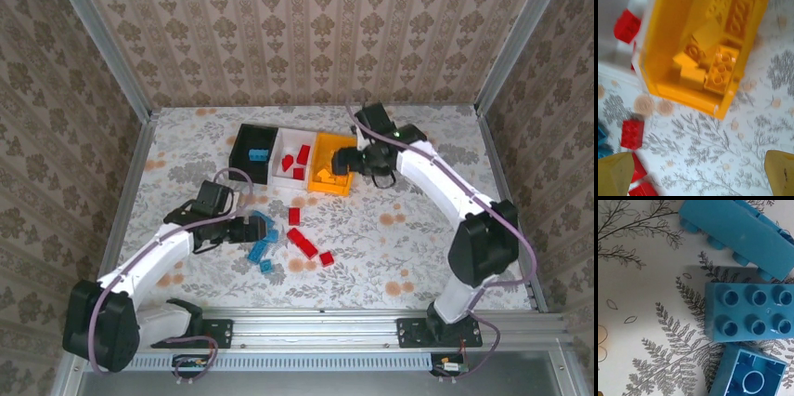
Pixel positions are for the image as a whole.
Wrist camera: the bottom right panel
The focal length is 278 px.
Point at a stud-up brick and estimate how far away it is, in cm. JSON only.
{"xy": [761, 312], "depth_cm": 15.3}
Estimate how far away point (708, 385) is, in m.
0.166
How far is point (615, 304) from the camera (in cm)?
14.5
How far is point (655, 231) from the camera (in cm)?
15.0
